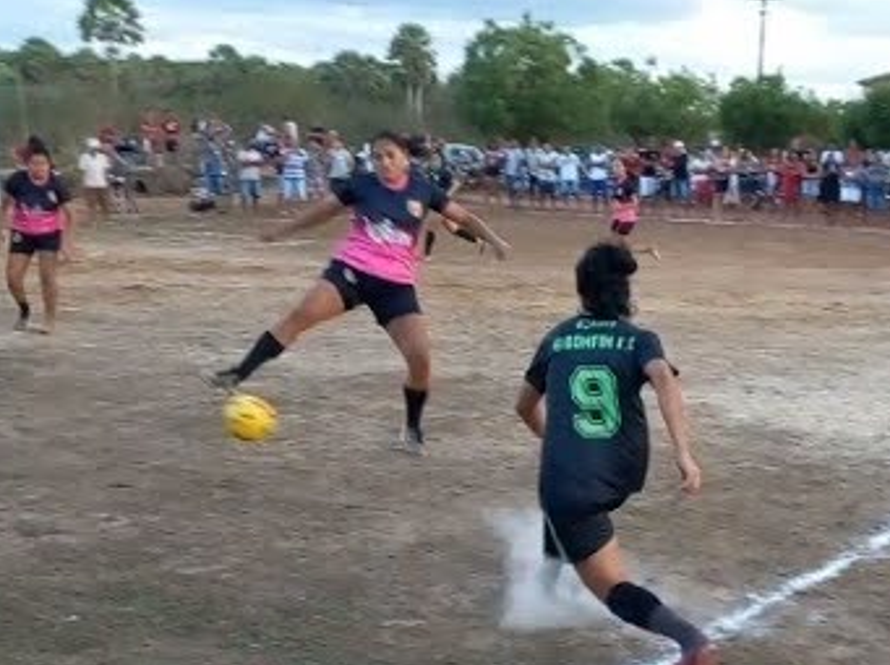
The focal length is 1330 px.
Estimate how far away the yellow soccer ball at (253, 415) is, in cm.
773.8
